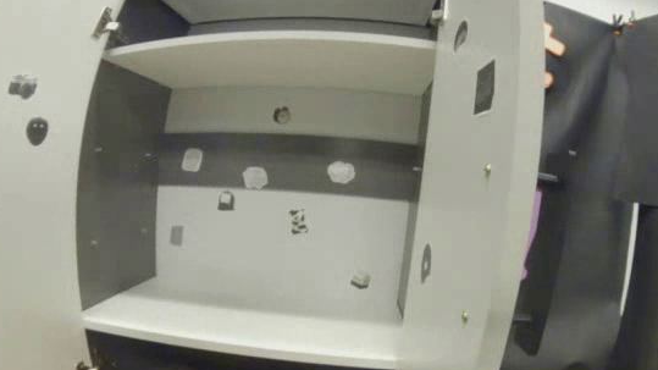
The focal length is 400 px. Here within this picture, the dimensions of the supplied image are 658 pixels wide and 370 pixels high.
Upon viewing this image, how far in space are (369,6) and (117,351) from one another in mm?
864

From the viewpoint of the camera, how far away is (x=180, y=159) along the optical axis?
0.736 m

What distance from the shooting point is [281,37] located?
50.7cm

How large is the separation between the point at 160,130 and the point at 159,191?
0.454 feet

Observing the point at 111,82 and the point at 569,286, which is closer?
the point at 111,82

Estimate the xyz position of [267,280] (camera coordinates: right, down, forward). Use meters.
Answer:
(-0.117, 0.198, 0.709)

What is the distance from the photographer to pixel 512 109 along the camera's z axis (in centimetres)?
21.2

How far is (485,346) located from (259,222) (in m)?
0.568

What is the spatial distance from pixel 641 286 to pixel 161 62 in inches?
47.71

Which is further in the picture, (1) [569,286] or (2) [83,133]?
(1) [569,286]

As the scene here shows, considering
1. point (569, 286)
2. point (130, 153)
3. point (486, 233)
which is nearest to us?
point (486, 233)

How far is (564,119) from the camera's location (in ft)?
3.185

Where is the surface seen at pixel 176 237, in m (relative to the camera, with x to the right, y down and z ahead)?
(-0.301, 0.101, 0.727)

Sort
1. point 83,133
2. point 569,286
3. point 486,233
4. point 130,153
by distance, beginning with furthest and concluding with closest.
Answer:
point 569,286 → point 130,153 → point 83,133 → point 486,233

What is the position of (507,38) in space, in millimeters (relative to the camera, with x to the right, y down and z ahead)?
(111, -121, 230)

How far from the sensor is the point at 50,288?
0.419 meters

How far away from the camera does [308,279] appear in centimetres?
70.5

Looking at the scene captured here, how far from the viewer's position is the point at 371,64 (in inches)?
22.90

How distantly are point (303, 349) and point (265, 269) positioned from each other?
262 mm

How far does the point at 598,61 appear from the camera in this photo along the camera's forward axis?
97.8cm

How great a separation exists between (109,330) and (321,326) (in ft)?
1.105

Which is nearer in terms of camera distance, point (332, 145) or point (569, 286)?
point (332, 145)

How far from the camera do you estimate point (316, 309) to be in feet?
2.152
